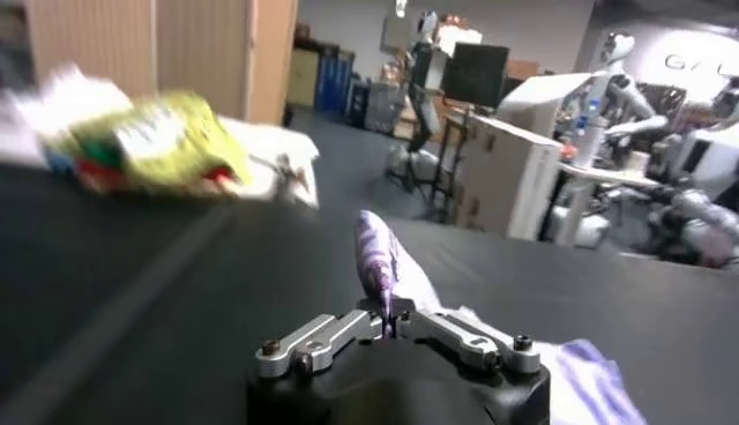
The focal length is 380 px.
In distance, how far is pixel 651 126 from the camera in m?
2.499

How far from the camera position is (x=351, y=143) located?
5.186 metres

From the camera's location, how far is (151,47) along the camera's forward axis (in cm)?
197.9

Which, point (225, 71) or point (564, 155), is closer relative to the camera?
point (564, 155)

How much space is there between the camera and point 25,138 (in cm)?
70.5

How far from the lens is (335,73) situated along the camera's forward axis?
7614 mm

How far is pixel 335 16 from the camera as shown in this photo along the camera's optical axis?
752.3 centimetres

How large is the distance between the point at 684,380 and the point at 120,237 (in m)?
0.637

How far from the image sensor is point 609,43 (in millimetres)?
2685

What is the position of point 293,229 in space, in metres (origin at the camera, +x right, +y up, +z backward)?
(-0.110, -0.021, -0.547)

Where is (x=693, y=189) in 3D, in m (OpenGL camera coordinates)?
(1.400, 0.106, -1.629)

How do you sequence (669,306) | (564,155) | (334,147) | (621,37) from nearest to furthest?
(669,306) → (564,155) → (621,37) → (334,147)

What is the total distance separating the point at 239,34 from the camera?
6.360ft

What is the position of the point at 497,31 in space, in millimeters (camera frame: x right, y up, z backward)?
(2344, 3375, -6983)

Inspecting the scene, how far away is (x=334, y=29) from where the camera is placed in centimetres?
761.8

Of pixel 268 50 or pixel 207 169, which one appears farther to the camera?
pixel 268 50

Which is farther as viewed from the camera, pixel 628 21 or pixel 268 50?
pixel 628 21

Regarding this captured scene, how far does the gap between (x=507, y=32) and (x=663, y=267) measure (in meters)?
7.451

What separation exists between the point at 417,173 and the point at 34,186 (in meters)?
3.450

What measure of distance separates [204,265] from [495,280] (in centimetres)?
36.5

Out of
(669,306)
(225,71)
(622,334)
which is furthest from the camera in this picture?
(225,71)

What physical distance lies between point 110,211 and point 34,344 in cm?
25.5

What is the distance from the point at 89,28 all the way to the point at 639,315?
2.387m
